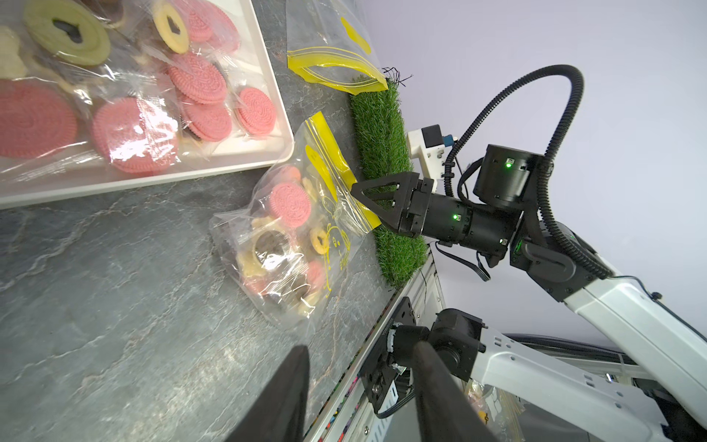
How far forward along the gripper's axis does the white tray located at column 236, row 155 sit relative to the gripper's fingertips?
(a) 10.9 cm
(b) 18.1 cm
-> (b)
How much do the fingers need to go left or right to get in line with the white tray?
(a) 11.7 cm to the left
(b) 11.7 cm to the right
-> (a)
Please report the distance between the fingertips and the ziploc bag located at column 288, row 243.
(a) 8.1 cm
(b) 34.7 cm
(c) 16.7 cm
-> (c)
